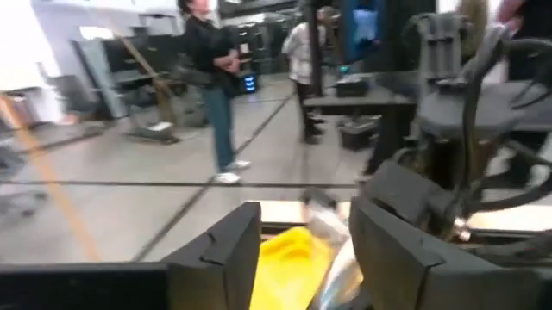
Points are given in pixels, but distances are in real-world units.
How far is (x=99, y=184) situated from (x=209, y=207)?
62.49 inches

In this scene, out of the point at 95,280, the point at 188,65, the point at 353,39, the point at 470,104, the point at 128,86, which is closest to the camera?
the point at 95,280

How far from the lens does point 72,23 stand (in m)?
4.485

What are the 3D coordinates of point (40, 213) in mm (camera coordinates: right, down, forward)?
(-2244, 529, 2602)

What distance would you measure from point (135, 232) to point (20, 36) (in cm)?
429.3

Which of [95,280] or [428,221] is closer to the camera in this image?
[95,280]

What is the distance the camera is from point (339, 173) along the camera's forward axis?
8.255ft

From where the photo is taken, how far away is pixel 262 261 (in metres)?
0.453

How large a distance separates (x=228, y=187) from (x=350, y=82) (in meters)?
1.861

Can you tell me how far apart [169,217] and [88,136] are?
12.133 ft

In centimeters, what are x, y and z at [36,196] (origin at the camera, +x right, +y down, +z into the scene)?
(-257.8, 41.5, 294.7)

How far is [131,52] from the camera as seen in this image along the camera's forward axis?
3954mm

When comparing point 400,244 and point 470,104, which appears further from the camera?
point 470,104

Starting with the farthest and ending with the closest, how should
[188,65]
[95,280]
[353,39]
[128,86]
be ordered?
[128,86]
[188,65]
[353,39]
[95,280]

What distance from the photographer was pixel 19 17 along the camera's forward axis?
13.688 feet

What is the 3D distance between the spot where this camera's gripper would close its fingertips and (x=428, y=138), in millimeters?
176

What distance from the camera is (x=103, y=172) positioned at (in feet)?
10.931

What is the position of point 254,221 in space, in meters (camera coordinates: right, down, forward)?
(-0.007, 0.020, 0.086)

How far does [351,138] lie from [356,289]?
2810mm

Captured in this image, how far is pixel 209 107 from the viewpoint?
2.352 metres

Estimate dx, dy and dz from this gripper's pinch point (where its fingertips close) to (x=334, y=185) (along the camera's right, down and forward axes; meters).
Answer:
(0.456, 0.212, 2.225)

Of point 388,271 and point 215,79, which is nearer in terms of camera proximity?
point 388,271

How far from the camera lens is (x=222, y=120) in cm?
242.7

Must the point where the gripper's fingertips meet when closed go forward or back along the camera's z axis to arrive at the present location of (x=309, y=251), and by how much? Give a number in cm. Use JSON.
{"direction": "forward", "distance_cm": 36.5}

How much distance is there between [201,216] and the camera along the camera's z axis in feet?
7.204

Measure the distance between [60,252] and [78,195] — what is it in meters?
0.984

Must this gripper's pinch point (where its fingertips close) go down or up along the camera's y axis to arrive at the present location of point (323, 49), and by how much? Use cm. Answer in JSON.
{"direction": "up", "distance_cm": 41.7}
